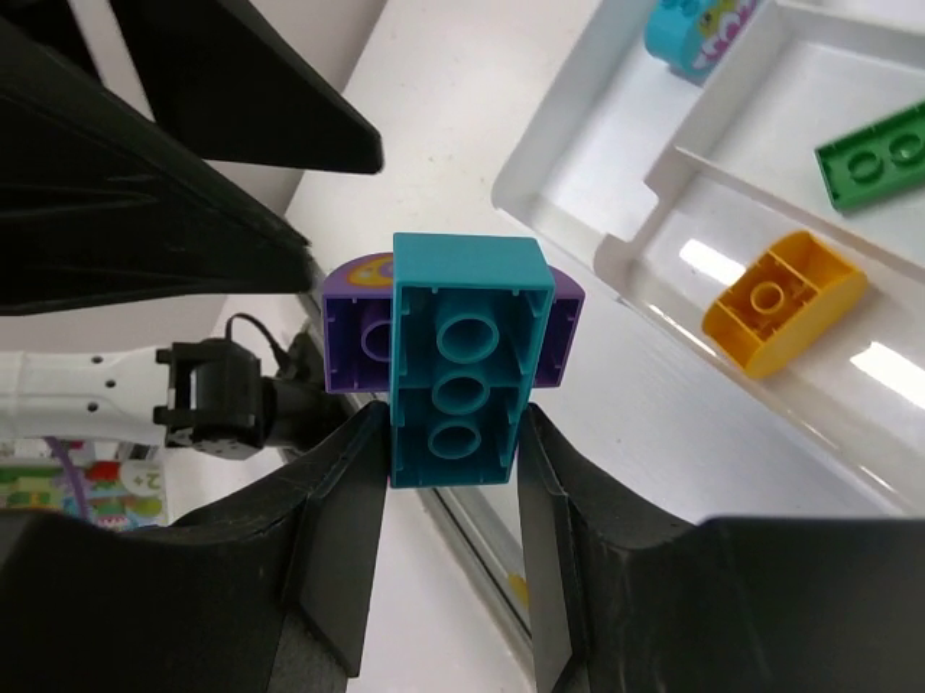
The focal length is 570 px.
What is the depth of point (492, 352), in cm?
12.3
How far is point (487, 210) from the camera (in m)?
0.441
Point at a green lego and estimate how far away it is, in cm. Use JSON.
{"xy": [875, 162], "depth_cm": 25.2}
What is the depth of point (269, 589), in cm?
6.2
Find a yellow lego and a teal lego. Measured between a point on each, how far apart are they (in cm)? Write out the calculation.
Yellow lego: at (801, 285), depth: about 23.8 cm
Teal lego: at (470, 295), depth: about 11.2 cm
Gap across the image: about 14.0 cm
Depth gap = 23.8 - 11.2 = 12.6 cm
Straight-line distance = sqrt(gap across the image^2 + depth gap^2) = sqrt(14.0^2 + 12.6^2) = 18.8 cm
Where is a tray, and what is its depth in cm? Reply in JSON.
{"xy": [814, 71], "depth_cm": 28.5}
